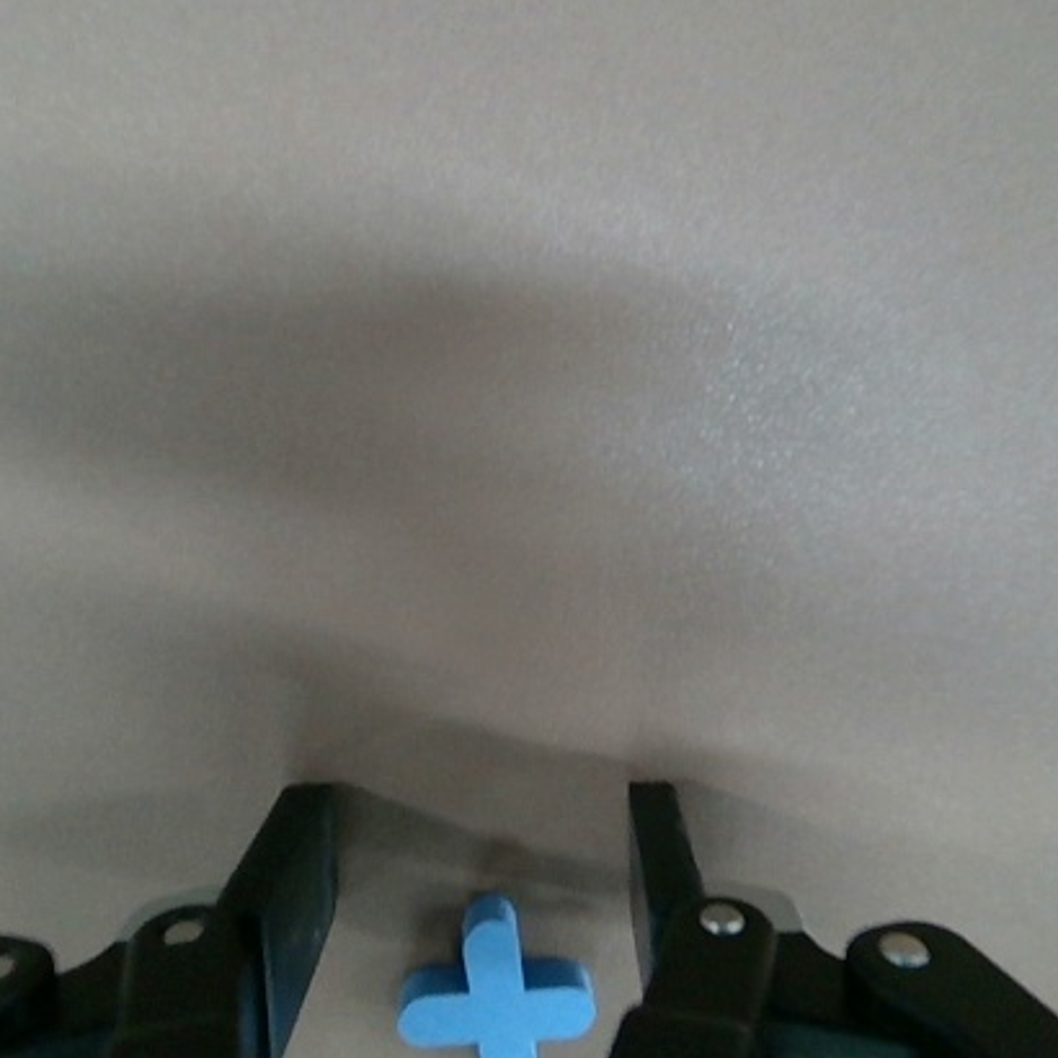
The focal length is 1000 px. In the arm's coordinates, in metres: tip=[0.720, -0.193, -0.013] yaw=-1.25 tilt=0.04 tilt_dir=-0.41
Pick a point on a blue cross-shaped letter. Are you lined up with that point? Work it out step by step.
Blue cross-shaped letter: pixel (499, 1002)
Spot straight below the gripper: (477, 834)
Error right in the picture ≈ 0.003 m
Error up in the picture ≈ -0.018 m
Picture right, in the arm's axes = (cos(yaw), sin(yaw)) = (cos(-1.25), sin(-1.25)) = (0.315, -0.949)
Picture up, in the arm's axes = (-sin(yaw), cos(yaw)) = (0.949, 0.315)
Move = error right × picture right + error up × picture up = 0.003 × (0.315, -0.949) + (-0.018) × (0.949, 0.315) = (-0.016, -0.009) m
New position = tip + move = (0.720, -0.193) + (-0.016, -0.009) = (0.704, -0.202) m
Distance to move = √((-0.016)² + (-0.009)²) = 0.018 m
Lined up (within 0.02 m)? 0.018 < 0.02, so yes
